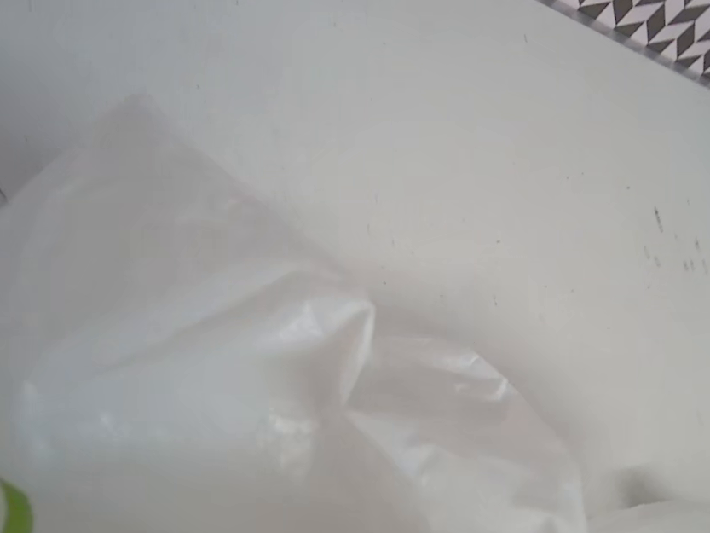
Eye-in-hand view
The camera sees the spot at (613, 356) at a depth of 0.388 metres.
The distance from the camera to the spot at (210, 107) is 0.293 metres.
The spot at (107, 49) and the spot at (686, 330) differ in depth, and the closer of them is the spot at (107, 49).
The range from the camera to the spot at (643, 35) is 0.585 metres.
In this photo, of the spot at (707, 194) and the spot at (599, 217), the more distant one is the spot at (707, 194).
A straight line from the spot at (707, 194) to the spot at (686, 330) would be 0.178 metres long.
